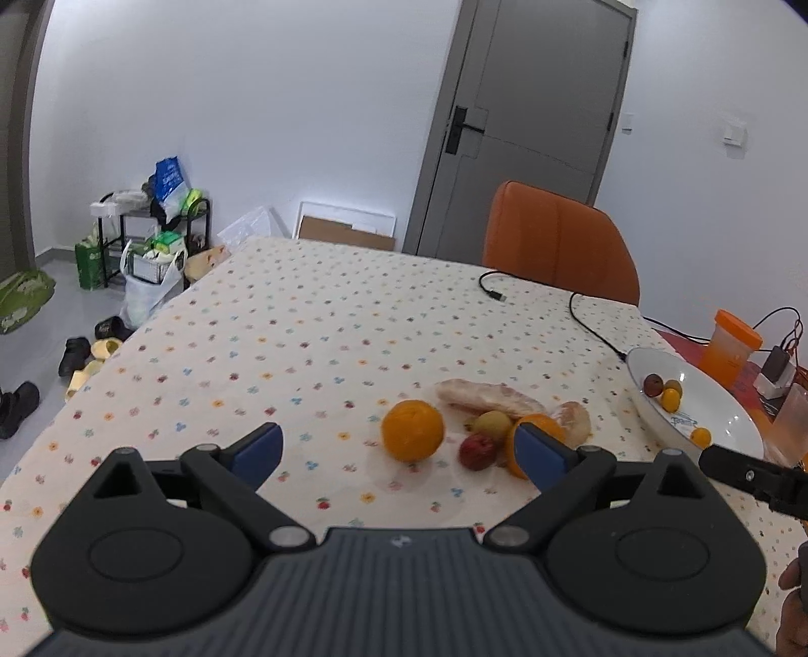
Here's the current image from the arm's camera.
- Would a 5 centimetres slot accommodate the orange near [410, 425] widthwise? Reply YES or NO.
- YES.
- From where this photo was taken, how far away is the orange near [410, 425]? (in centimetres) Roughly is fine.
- 22 centimetres.
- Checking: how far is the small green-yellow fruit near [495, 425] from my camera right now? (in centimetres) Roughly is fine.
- 24 centimetres.
